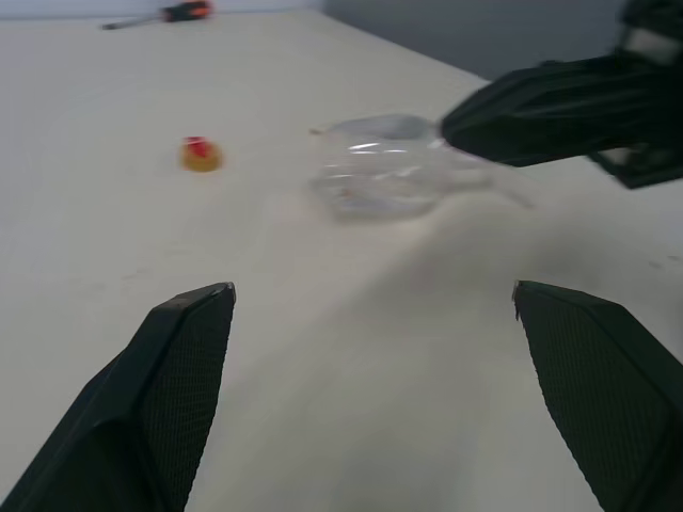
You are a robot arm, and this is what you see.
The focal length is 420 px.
Would the spot at 310,219 be farther from the viewpoint than the spot at 72,433? Yes or no?
=> yes
Between the spot at 335,232 and the spot at 177,468, what's closest to the camera?
=> the spot at 177,468
Work out how far the spot at 366,253 is from the camera's viewpoint. In inches, please.
=> about 11.2in
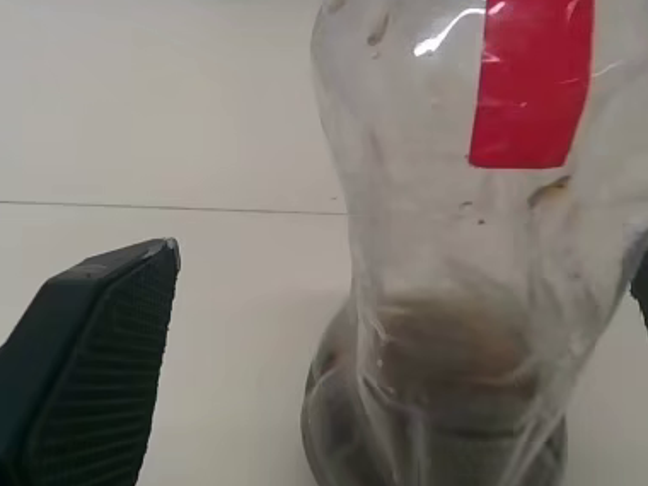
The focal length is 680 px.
Would the spot at 215,224 be farther from the viewpoint than the spot at 140,399? Yes or no?
=> yes
Between the spot at 167,277 and the spot at 135,195, what's closest to the camera?
=> the spot at 167,277
Work out how far the spot at 237,227 is from the camera's viewpoint. In inches, please.
=> about 9.3in
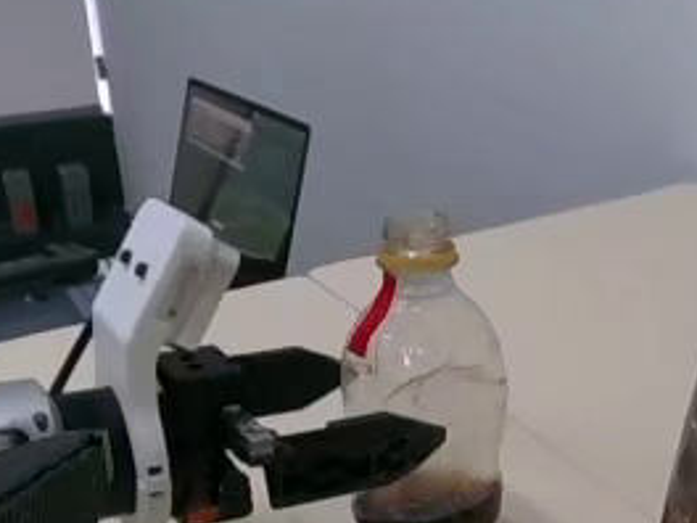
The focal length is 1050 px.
Would the spot at 508,495 be farther from the viewpoint than the spot at 112,437? Yes or no?
=> yes
Between the spot at 254,307 and the spot at 157,513, what's closest to the camera?
=> the spot at 157,513
Work out how far the spot at 597,468 is from the camera's viewpoint. In inches, please.
=> about 19.7in
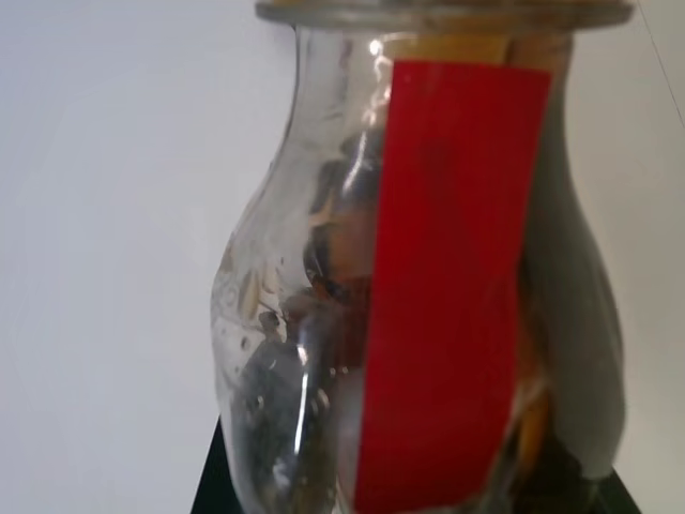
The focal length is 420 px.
Between the spot at 488,346 and the spot at 557,485, what's closest to the camera?
=> the spot at 557,485
Work out how far the spot at 427,392 is from the camera's viewpoint. In inches, please.
=> about 5.0in
